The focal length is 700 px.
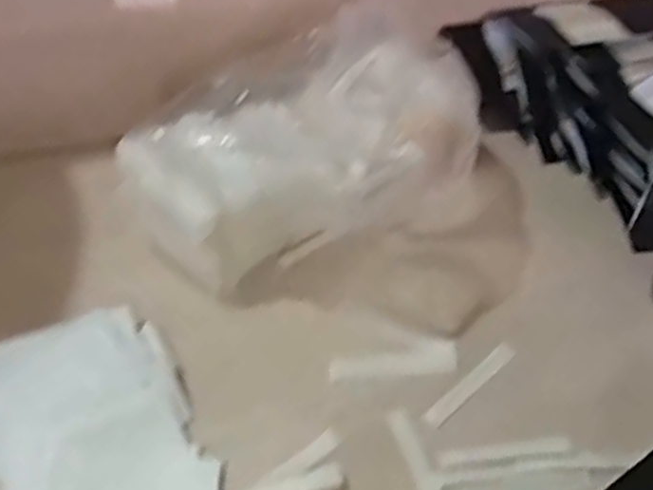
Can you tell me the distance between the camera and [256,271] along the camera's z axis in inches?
21.14

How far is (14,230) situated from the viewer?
0.560 metres

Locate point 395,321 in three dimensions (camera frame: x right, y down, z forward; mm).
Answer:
(53, 59, 536)

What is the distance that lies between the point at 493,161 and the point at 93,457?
1.388 ft

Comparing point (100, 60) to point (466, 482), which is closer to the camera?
point (466, 482)

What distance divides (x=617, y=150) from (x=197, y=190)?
0.369 m

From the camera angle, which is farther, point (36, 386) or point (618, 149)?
point (618, 149)

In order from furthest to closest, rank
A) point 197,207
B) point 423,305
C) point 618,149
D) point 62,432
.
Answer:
point 618,149 → point 423,305 → point 197,207 → point 62,432

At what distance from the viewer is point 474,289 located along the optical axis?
1.817 feet

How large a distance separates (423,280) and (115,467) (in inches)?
10.46

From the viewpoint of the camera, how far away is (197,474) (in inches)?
16.96

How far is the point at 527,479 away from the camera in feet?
1.449

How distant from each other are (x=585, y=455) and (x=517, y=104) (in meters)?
0.342

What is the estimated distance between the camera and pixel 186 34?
1.910 feet

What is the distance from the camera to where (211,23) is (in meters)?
0.582

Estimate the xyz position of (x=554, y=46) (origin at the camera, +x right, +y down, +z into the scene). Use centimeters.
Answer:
(21.0, -18.3, 64.6)

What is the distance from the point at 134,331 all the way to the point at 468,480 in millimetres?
245

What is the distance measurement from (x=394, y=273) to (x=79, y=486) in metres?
0.272

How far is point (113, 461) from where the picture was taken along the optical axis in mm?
428

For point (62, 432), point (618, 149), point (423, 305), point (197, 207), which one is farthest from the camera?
point (618, 149)

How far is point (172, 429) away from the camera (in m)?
0.447

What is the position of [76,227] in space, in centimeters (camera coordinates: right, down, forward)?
(-20.9, -1.5, 58.7)
